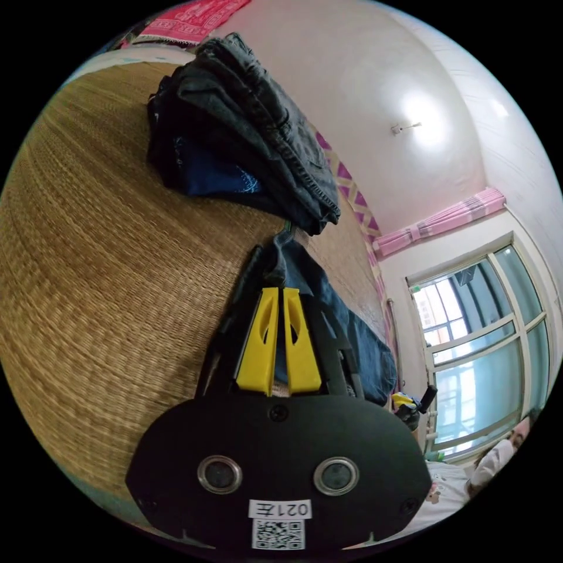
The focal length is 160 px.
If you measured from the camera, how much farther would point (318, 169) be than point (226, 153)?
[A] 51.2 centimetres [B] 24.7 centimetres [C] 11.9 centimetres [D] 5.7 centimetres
C
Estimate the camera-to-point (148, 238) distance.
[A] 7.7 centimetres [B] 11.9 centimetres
B
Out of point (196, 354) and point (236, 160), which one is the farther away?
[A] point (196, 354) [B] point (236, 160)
B
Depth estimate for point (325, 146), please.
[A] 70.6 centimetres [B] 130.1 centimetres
B
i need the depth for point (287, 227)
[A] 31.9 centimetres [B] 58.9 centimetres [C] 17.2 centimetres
A
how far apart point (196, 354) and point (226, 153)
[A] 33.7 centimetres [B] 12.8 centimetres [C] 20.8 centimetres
C
